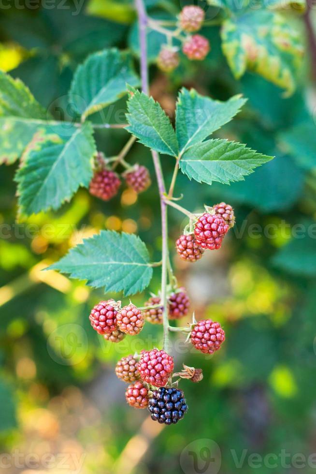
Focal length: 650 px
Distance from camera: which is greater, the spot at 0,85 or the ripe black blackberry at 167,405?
The spot at 0,85.
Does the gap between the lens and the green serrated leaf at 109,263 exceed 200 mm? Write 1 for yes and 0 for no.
1
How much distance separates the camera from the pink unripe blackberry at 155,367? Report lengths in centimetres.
24.8 cm.
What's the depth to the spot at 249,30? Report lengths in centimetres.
36.4 cm.
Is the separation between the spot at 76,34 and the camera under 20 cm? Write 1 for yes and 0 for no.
0
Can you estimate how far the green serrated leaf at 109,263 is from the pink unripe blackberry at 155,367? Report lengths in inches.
2.2 in.
